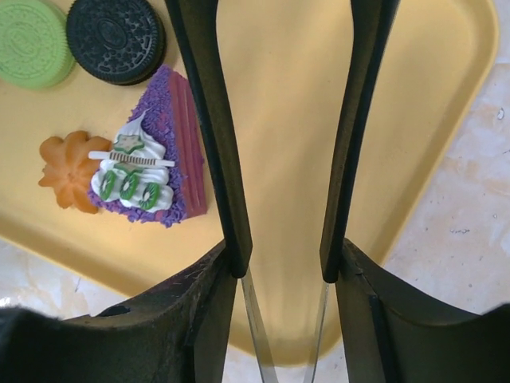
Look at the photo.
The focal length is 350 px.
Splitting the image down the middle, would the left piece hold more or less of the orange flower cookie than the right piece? more
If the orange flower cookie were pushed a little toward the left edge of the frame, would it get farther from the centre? yes
